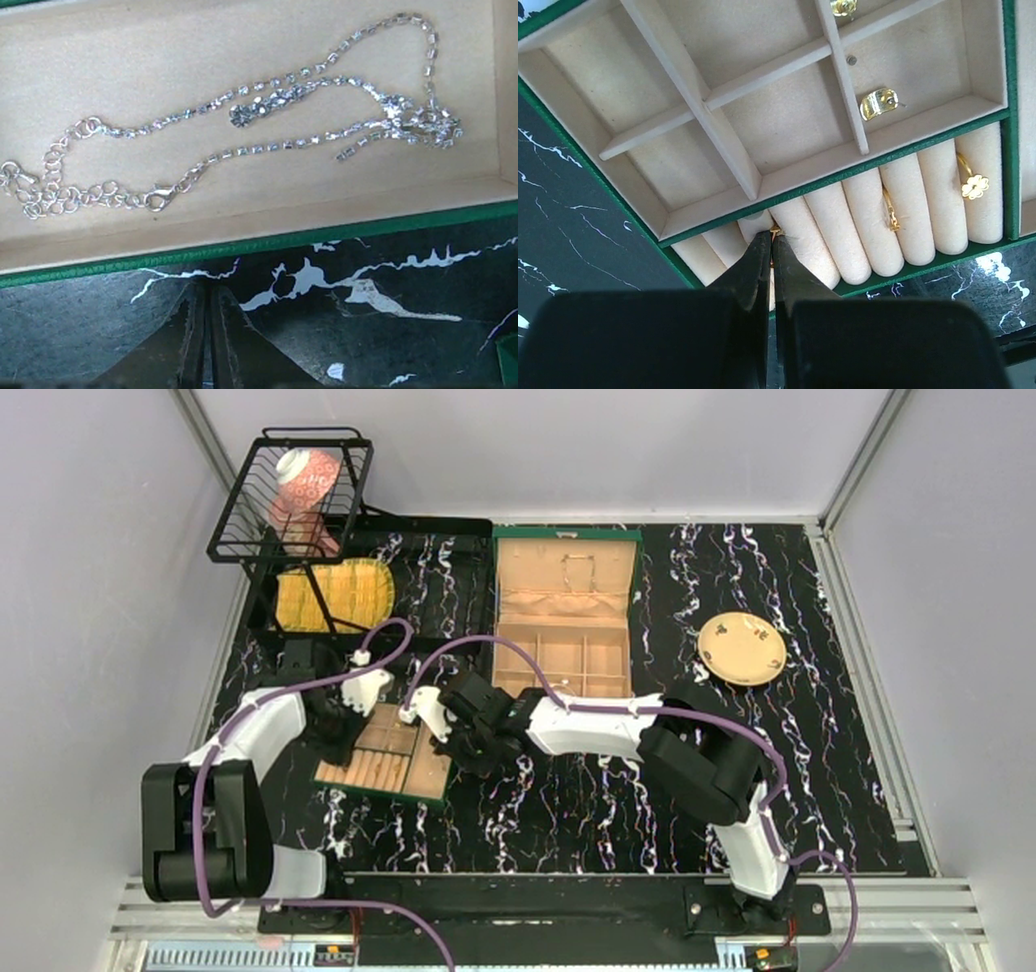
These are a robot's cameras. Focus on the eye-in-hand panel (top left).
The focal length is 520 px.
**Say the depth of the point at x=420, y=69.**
I'd estimate 14.0 cm.

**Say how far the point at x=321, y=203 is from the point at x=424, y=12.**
Roughly 5.4 cm in a straight line.

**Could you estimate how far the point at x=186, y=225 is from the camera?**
It's roughly 14.2 cm from the lens.

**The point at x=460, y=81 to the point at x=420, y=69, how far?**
My estimate is 1.1 cm.

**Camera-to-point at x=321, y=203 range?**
Depth: 14.4 cm.

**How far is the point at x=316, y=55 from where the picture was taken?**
It's about 13.8 cm away.

